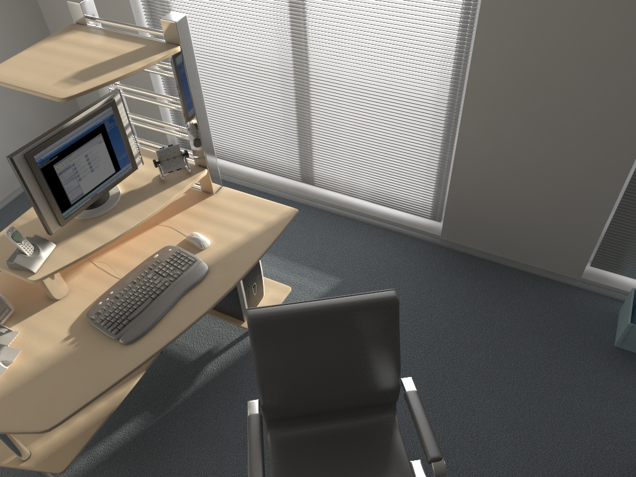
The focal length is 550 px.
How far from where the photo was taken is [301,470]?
1893mm

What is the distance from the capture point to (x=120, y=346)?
202cm

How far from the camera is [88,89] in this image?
1.88 meters

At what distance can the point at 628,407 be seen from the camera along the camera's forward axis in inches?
101

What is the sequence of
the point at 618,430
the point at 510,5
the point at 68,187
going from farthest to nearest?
the point at 618,430 → the point at 510,5 → the point at 68,187

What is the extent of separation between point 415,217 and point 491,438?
142cm

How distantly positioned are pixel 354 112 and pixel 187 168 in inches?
42.1

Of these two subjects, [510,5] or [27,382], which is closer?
[27,382]

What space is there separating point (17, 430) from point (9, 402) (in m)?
0.12

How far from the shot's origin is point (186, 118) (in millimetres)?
2345

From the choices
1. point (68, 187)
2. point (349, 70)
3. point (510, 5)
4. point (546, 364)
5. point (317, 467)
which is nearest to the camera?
point (317, 467)

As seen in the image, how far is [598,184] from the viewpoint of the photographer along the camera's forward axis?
2638 mm

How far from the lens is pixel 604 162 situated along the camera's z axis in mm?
2550

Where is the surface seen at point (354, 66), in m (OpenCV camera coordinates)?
(0.19, -0.90, 2.88)

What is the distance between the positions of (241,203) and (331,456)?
1.19 m

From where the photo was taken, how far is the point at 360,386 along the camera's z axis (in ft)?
6.12

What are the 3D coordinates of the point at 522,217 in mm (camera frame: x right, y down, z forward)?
(1100, -112, 2960)

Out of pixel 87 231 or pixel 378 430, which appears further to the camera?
pixel 87 231

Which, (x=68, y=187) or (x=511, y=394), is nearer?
(x=68, y=187)

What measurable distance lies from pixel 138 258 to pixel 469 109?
1.69 m

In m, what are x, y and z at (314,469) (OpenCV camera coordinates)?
(-0.01, 0.79, 1.89)

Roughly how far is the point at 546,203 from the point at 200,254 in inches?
69.4

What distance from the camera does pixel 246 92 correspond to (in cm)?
335
